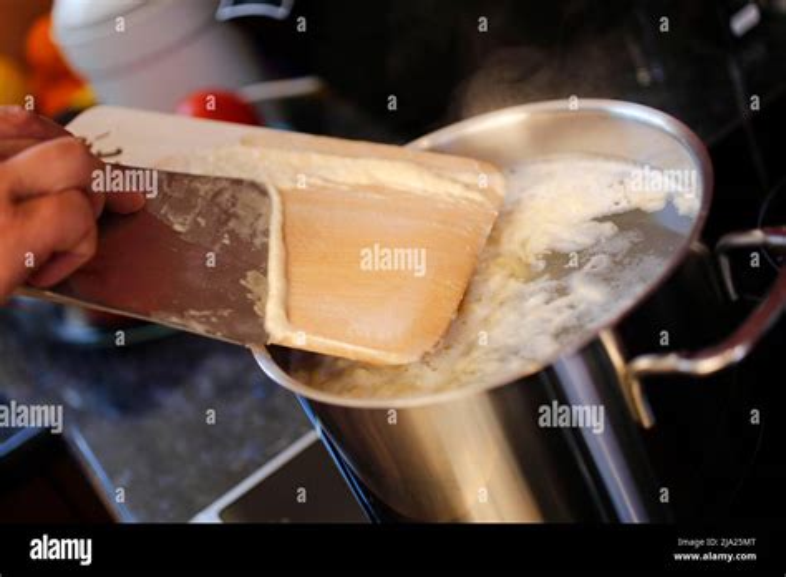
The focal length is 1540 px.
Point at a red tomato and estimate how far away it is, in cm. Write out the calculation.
Position in the image: (218, 106)
Edges: (181, 101), (256, 113)
Size in the image = sqrt((256 - 181)^2 + (113 - 101)^2) = 76 px
Actual size ≈ 5.9 cm
Distance = focal length * actual size / size in the image = 1540 * 5.9 / 76 = 119.6 cm
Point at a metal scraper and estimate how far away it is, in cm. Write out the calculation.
Position in the image: (178, 261)
Edges: (22, 294), (267, 231)
Size in the image = sqrt((267 - 22)^2 + (294 - 231)^2) = 253 px
Actual size ≈ 15.7 cm
Distance = focal length * actual size / size in the image = 1540 * 15.7 / 253 = 95.6 cm
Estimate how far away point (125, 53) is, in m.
1.166
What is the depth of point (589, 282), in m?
0.952
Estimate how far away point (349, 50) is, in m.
1.205
